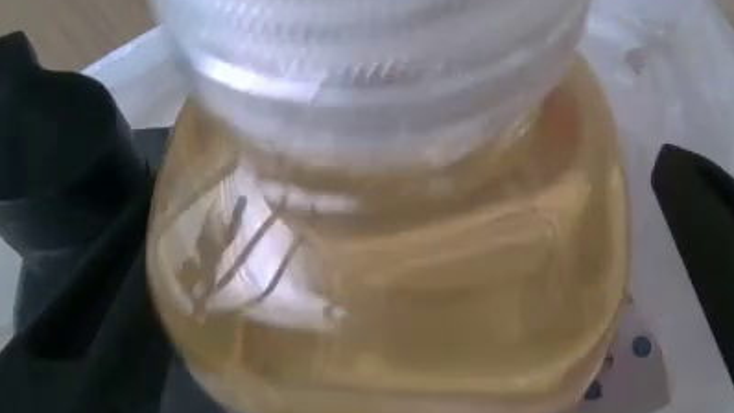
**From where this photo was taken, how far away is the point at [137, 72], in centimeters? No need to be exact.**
19 cm

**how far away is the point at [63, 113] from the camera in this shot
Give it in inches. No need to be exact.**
4 in

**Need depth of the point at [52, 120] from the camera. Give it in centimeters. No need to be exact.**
10 cm

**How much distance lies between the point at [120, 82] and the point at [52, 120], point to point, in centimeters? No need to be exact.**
10 cm

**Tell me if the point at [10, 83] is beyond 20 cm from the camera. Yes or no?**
no

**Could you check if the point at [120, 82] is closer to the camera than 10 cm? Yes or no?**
no

